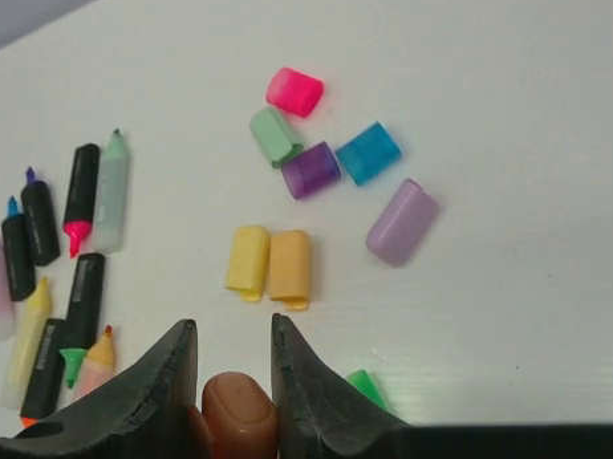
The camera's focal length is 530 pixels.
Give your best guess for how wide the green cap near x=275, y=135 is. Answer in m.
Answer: 0.021 m.
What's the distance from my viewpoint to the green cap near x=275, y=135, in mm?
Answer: 328 mm.
